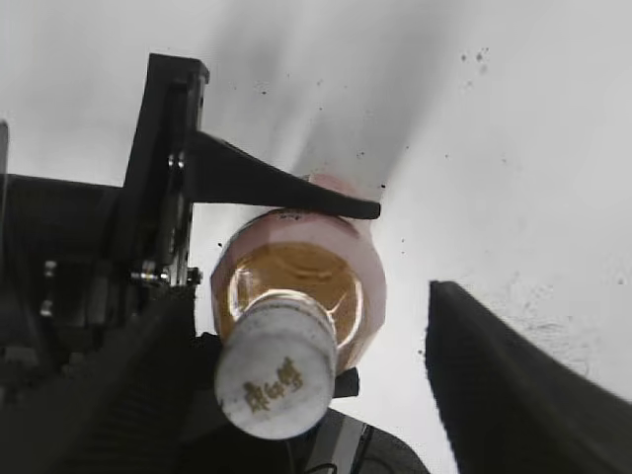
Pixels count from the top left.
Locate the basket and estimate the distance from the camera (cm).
I'd need a view that shows the basket, and this one doesn't.
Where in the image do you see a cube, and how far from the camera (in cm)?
I can't see the cube here.
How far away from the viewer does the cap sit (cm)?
Approx. 11.8 cm.
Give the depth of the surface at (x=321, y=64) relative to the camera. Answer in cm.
Approx. 31.3 cm.
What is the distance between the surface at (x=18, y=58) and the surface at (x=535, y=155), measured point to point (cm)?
Approx. 34.9 cm.
